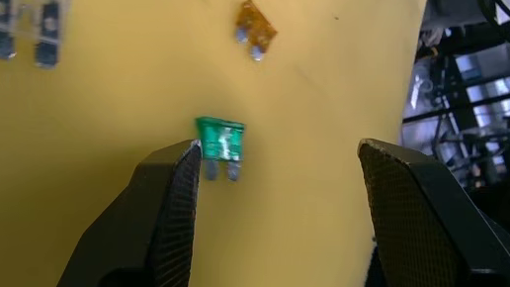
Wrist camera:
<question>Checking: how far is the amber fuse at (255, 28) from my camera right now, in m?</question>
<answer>Close to 0.153 m.</answer>
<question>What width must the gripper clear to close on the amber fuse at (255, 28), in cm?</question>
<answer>My estimate is 1.8 cm.</answer>
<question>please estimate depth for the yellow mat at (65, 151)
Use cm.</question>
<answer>8.6 cm or so.</answer>
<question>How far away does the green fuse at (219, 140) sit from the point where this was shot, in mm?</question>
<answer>It's 123 mm away.</answer>
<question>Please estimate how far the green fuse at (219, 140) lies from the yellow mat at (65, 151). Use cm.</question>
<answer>They're about 4.9 cm apart.</answer>
